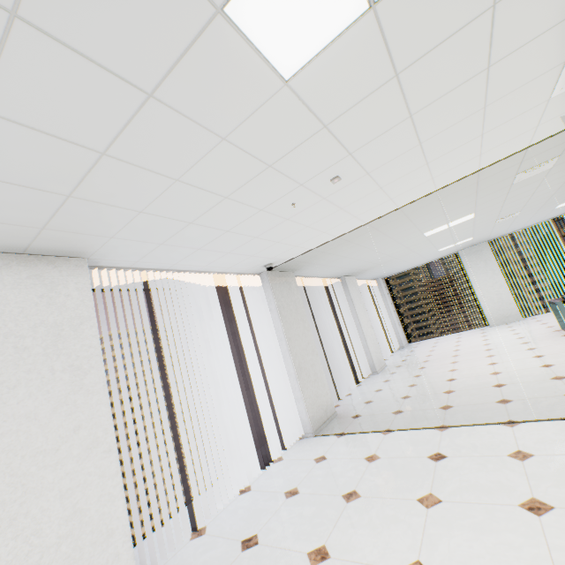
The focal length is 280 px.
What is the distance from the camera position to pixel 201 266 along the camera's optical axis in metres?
4.04

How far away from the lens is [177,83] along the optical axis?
137 cm

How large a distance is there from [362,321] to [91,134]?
8106 mm

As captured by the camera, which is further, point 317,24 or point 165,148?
point 165,148

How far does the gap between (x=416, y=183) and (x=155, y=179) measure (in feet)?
9.46

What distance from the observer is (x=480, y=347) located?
7613 millimetres

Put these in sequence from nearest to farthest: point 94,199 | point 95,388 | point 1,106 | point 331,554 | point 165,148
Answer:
point 1,106 < point 165,148 < point 94,199 < point 331,554 < point 95,388

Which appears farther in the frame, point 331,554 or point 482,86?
point 331,554

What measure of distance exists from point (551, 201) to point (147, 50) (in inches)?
356

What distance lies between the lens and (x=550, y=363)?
4918 mm

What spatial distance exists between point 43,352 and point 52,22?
2.28m

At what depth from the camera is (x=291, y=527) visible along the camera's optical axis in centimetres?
267

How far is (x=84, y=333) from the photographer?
259 cm

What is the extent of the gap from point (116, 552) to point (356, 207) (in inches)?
159

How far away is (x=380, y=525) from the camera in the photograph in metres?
2.36

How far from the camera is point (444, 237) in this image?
7359 millimetres

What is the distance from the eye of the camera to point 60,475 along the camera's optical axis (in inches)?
84.1

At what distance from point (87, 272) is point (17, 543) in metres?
2.05

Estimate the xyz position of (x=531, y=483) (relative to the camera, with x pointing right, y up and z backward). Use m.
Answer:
(2.05, -1.66, -2.34)

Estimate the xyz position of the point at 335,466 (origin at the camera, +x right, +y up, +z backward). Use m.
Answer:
(0.67, -2.32, -3.56)

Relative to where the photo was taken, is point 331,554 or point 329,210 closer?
point 331,554

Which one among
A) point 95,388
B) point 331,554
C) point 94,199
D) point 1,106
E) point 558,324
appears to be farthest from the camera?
point 558,324

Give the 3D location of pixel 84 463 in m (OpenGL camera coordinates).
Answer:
(-1.59, -1.46, -2.27)
